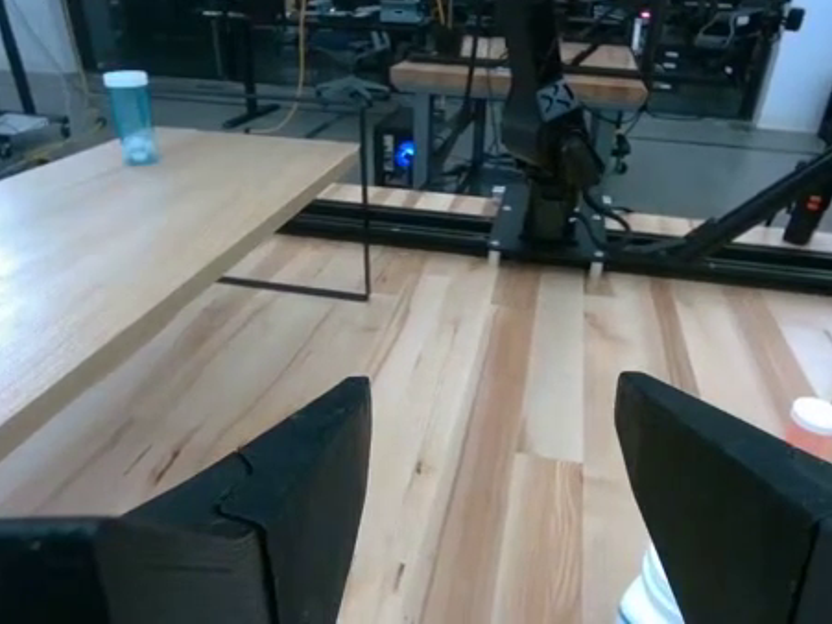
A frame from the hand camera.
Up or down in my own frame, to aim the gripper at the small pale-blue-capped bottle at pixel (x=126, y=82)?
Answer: up
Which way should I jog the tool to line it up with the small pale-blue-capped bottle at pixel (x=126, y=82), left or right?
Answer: left
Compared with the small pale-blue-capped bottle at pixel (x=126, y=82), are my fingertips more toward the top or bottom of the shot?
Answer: bottom
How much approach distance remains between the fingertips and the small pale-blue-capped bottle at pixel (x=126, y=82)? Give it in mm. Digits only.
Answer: 331
